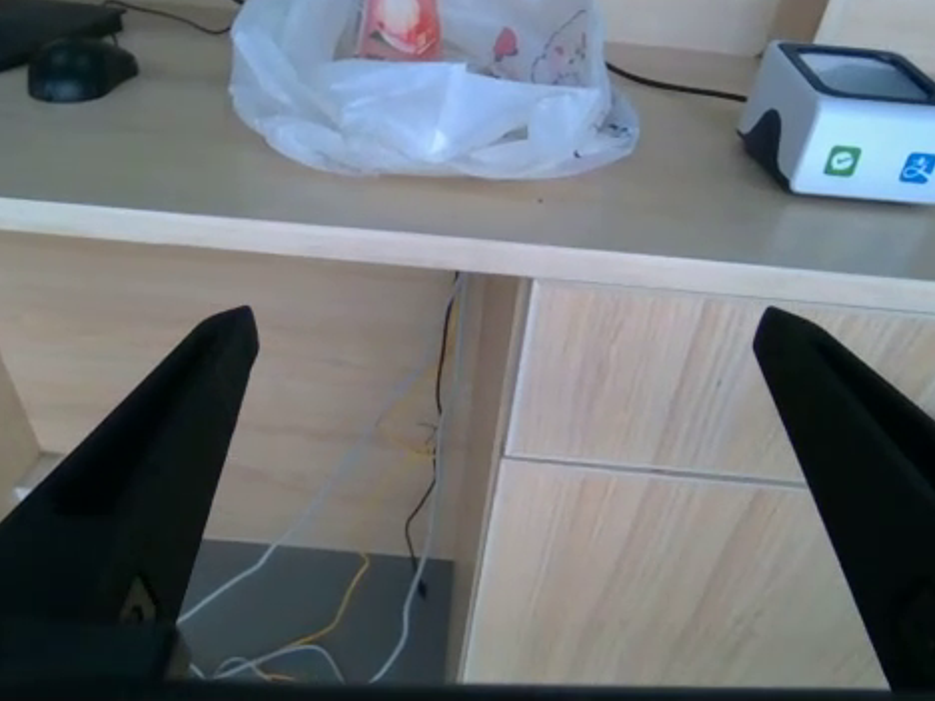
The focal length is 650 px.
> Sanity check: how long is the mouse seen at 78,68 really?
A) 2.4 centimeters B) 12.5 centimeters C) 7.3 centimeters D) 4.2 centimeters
C
